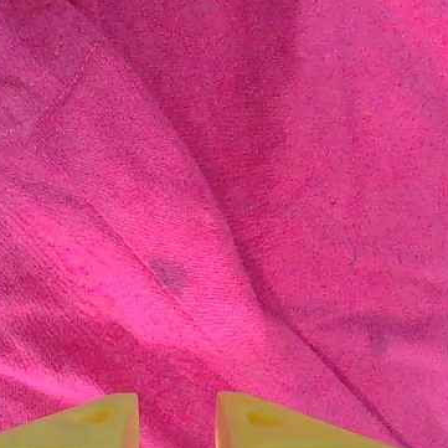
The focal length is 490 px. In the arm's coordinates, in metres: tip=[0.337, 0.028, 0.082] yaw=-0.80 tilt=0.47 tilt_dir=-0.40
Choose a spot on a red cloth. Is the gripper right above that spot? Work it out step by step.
Red cloth: pixel (170, 170)
Spot straight below the gripper: (87, 298)
Error right in the picture ~ 0.026 m
Error up in the picture ~ 0.039 m
Picture right, in the arm's axes = (cos(yaw), sin(yaw)) = (cos(-0.80), sin(-0.80)) = (0.697, -0.717)
Picture up, in the arm's axes = (-sin(yaw), cos(yaw)) = (0.717, 0.697)
Move = error right * picture right + error up * picture up = 0.026 * (0.697, -0.717) + 0.039 * (0.717, 0.697) = (0.046, 0.009) m
Target = tip + move = (0.337, 0.028) + (0.046, 0.009) = (0.383, 0.037) m
Distance to move = sqrt(0.046**2 + 0.009**2) = 0.047 m
Lined up (within 0.02 m)? 0.047 >= 0.02, so no
